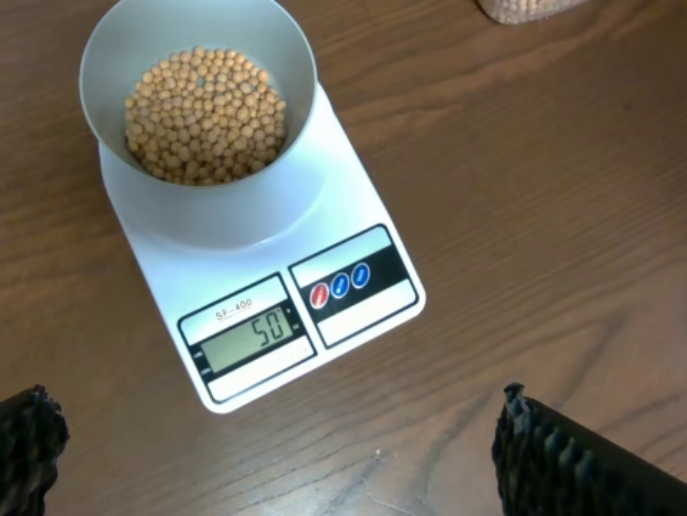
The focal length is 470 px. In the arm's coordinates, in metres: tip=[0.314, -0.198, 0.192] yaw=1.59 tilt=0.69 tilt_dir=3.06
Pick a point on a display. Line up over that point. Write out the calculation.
Display: at (261, 331)
Spot straight below the gripper: (252, 386)
Gap right in the picture ≈ 0.004 m
Gap up in the picture ≈ 0.032 m
Picture right, in the arm's axes = (cos(yaw), sin(yaw)) = (cos(1.59), sin(1.59)) = (-0.019, 1.000)
Picture up, in the arm's axes = (-sin(yaw), cos(yaw)) = (-1.000, -0.019)
Move = gap right × picture right + gap up × picture up = 0.004 × (-0.019, 1.000) + 0.032 × (-1.000, -0.019) = (-0.032, 0.003) m
New position = tip + move = (0.314, -0.198) + (-0.032, 0.003) = (0.282, -0.195) m
Distance to move = √((-0.032)² + 0.003²) = 0.032 m
Lined up to begin with (within 0.02 m)? 0.032 ≥ 0.02, so no
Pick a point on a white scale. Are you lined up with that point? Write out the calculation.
White scale: at (274, 303)
Spot straight below the gripper: (252, 386)
Gap right in the picture ≈ 0.011 m
Gap up in the picture ≈ 0.049 m
Picture right, in the arm's axes = (cos(yaw), sin(yaw)) = (cos(1.59), sin(1.59)) = (-0.019, 1.000)
Picture up, in the arm's axes = (-sin(yaw), cos(yaw)) = (-1.000, -0.019)
Move = gap right × picture right + gap up × picture up = 0.011 × (-0.019, 1.000) + 0.049 × (-1.000, -0.019) = (-0.049, 0.010) m
New position = tip + move = (0.314, -0.198) + (-0.049, 0.010) = (0.265, -0.188) m
Distance to move = √((-0.049)² + 0.010²) = 0.050 m
Lined up (within 0.02 m)? 0.050 ≥ 0.02, so no
